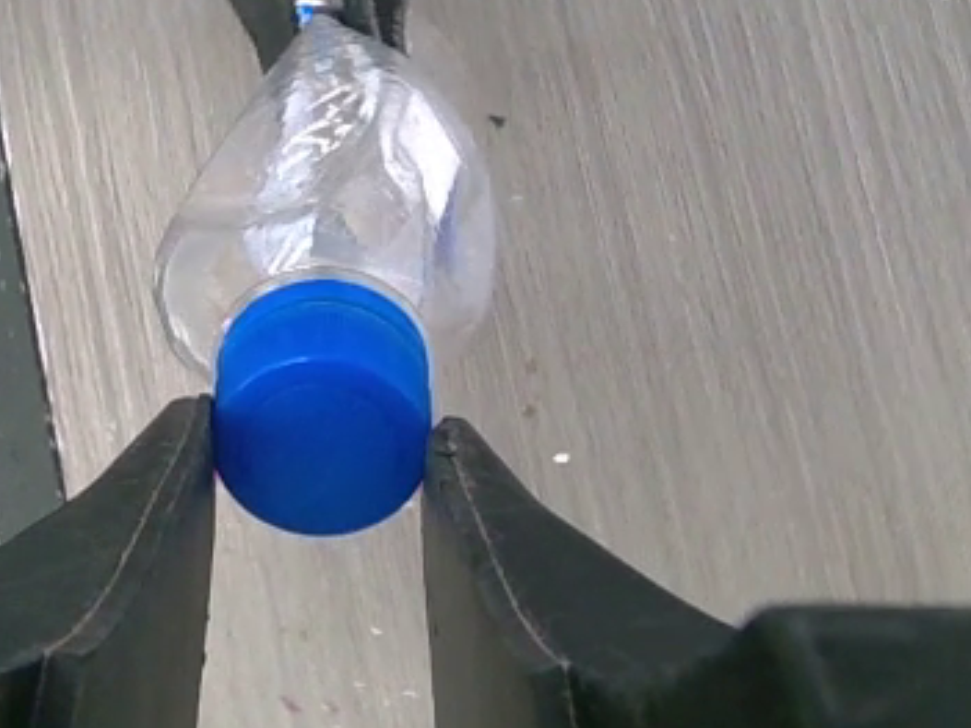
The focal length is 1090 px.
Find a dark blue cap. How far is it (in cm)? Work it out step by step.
Pixel: (325, 377)
Endpoints: (322, 280), (322, 535)
Size in the image = 535 - 280 = 255 px
Real size ≈ 3.5 cm
Distance from the camera = focal length × real size / size in the image = 1090 × 3.5 / 255 = 15.0 cm
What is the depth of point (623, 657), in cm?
3.3
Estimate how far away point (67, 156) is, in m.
0.43
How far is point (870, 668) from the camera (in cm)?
3.3
